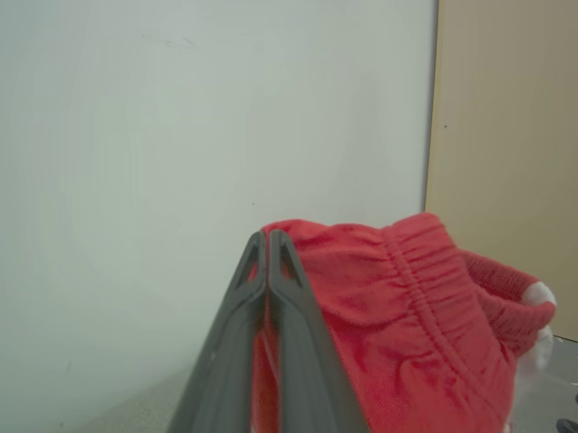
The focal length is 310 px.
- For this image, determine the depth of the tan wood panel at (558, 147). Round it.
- Looks like 39 in.
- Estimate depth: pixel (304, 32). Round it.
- Roughly 29 in.
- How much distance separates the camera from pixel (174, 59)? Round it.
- 21 in or so.
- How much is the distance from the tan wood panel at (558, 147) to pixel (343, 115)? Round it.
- Around 26 in.
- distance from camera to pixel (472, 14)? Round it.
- Somewhere near 42 in.
